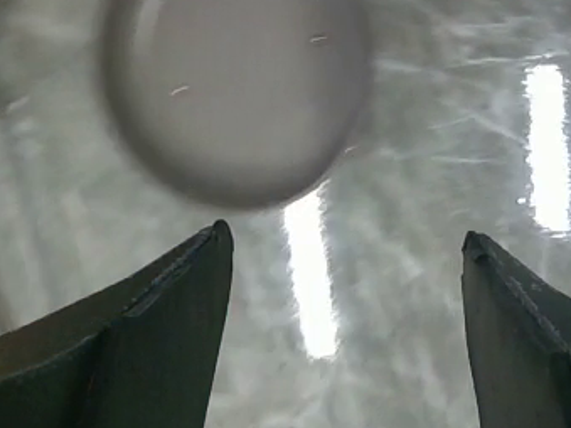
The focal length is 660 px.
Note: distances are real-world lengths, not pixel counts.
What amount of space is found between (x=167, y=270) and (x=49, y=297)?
8.78 inches

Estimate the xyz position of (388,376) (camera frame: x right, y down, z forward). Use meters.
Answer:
(0.048, 0.075, 0.306)

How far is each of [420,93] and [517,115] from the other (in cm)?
4.2

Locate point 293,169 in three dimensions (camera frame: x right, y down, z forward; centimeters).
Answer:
(0.4, -1.9, 28.6)

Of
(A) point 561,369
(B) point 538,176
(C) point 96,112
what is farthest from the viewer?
(C) point 96,112

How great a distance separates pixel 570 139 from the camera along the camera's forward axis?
0.262m

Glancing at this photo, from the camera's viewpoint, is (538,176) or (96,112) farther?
(96,112)

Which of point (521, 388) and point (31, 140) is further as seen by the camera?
point (31, 140)

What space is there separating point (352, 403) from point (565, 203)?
13.4cm

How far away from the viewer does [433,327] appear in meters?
0.296

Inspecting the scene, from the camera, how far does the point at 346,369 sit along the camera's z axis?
0.309m

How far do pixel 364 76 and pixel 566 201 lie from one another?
0.102 m

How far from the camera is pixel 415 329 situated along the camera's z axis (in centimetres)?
29.8

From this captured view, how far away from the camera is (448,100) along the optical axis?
0.874 ft

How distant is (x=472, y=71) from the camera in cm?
26.1

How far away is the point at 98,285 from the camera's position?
12.45 inches

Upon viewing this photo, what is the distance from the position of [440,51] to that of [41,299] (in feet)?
0.698

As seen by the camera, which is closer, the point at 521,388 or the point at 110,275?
the point at 521,388

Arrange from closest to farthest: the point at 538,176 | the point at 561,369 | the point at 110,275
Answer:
the point at 561,369
the point at 538,176
the point at 110,275

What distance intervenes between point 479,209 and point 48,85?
0.192 meters

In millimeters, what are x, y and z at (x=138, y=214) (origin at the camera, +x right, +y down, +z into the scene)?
(-64, 0, 303)

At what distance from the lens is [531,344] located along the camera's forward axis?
0.275ft

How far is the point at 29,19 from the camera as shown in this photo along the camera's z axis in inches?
11.26
